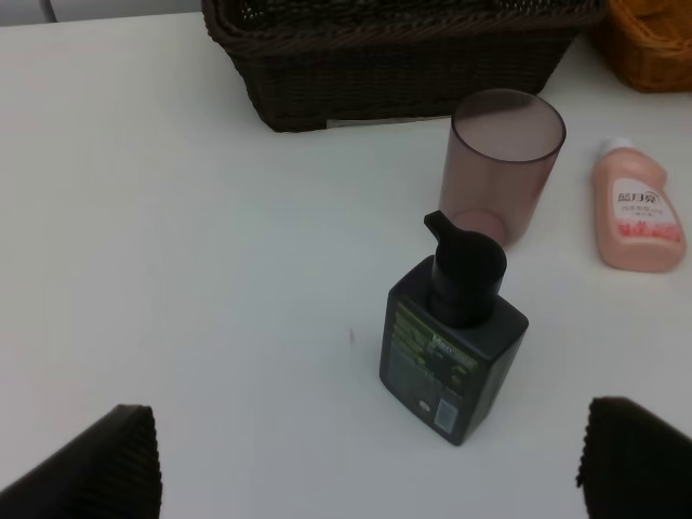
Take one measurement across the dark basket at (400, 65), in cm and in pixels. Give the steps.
True size ≈ 26.1 cm
Edges: (234, 65), (557, 65)
Size in the image = 557 - 234 = 323 px
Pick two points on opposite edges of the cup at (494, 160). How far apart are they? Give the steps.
True size ≈ 6.8 cm
Edges: (448, 141), (545, 182)
Size in the image = sqrt((545 - 448)^2 + (182 - 141)^2) = 105 px
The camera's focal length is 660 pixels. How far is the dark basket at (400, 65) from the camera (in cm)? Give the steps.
Distance from the camera = focal length * true size / size in the image = 660 * 26.1 / 323 = 53.3 cm
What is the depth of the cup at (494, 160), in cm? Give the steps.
Distance from the camera = focal length * true size / size in the image = 660 * 6.8 / 105 = 42.7 cm
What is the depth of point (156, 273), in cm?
47.5
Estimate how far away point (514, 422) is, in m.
0.41
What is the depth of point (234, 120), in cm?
58.1
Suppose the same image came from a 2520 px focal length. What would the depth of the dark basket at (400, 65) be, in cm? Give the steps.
Distance from the camera = focal length * true size / size in the image = 2520 * 26.1 / 323 = 203.6 cm
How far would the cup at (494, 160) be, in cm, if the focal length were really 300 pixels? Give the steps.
Distance from the camera = focal length * true size / size in the image = 300 * 6.8 / 105 = 19.4 cm
